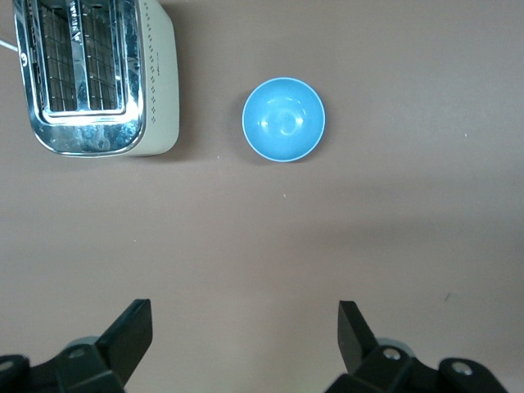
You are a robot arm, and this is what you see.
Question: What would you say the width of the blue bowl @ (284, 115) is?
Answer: That'd be about 0.137 meters.

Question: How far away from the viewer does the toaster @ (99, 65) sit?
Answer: I'd estimate 0.423 meters.

